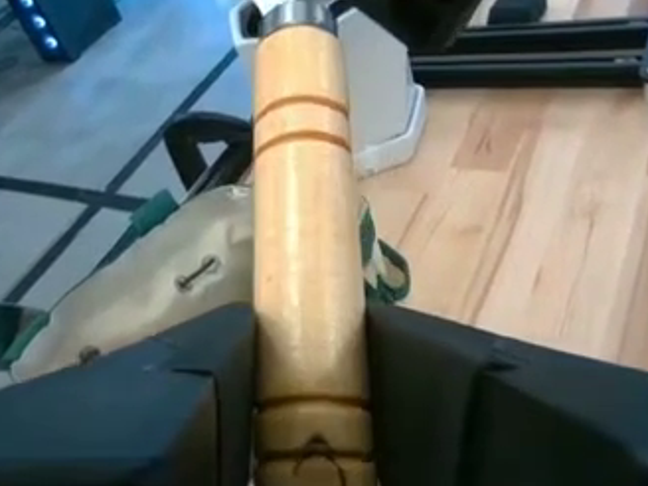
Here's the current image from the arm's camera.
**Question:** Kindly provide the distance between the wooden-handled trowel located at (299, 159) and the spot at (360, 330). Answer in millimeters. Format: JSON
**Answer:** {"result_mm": 29}

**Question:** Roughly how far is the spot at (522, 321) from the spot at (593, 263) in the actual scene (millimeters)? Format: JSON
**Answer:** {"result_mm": 61}

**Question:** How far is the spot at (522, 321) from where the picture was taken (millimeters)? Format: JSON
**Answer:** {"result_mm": 402}

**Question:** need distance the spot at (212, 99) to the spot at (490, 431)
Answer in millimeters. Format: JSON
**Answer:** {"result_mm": 2556}

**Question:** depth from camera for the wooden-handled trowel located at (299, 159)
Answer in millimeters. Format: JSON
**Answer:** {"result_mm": 103}

